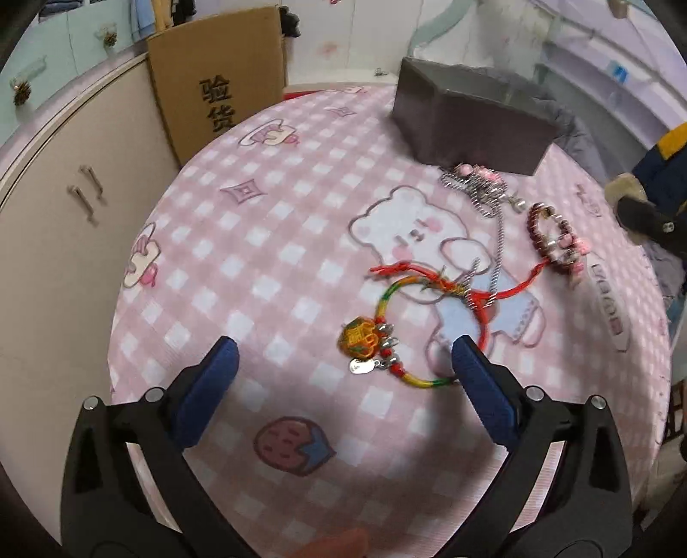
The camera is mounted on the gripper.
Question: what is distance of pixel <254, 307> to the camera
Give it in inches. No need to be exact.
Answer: I'd say 5 in.

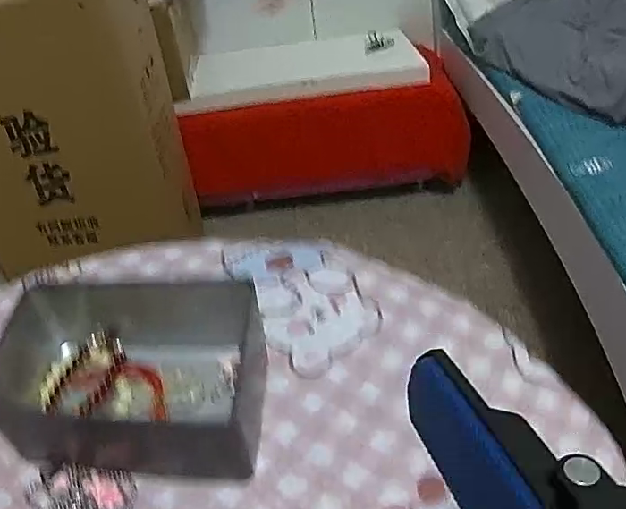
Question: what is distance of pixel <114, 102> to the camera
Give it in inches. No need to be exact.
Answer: I'd say 37 in.

